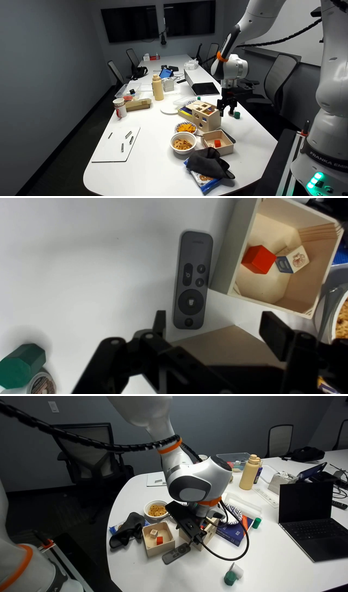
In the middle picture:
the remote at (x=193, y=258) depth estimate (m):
0.282
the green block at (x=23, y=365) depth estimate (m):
0.232
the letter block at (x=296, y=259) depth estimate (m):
0.285
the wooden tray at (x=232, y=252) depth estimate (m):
0.255
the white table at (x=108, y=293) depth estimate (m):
0.275
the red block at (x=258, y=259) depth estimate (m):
0.274
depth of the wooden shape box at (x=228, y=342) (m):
0.262
